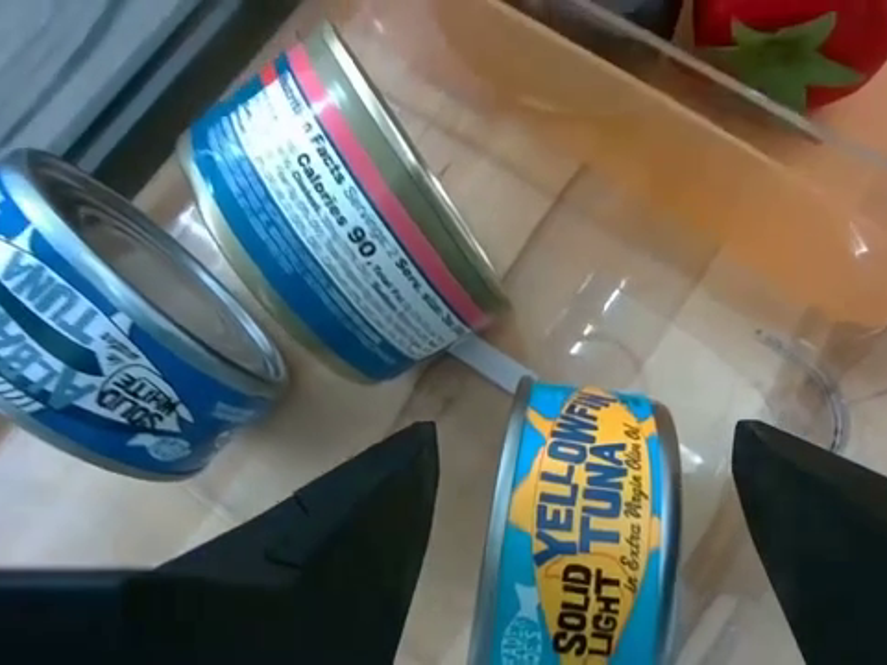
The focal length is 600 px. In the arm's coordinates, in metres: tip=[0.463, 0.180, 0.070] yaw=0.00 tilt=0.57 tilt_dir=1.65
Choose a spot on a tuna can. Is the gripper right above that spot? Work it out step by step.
Tuna can: at (581, 547)
Where the gripper would land: (590, 442)
Gap right in the image ≈ -0.002 m
Gap up in the image ≈ -0.017 m
Image right, in the arm's axes = (cos(yaw), sin(yaw)) = (cos(0.00), sin(0.00)) = (1.000, 0.000)
Image up, in the arm's axes = (-sin(yaw), cos(yaw)) = (0.000, 1.000)
Move = gap right · image right + gap up · image up = -0.002 · (1.000, 0.000) + (-0.017) · (0.000, 1.000) = (-0.002, -0.017) m
Target = tip + move = (0.463, 0.180) + (-0.002, -0.017) = (0.461, 0.163) m
Length of the move = √((-0.002)² + (-0.017)²) = 0.017 m
Lined up (within 0.02 m)? 0.017 < 0.02, so yes
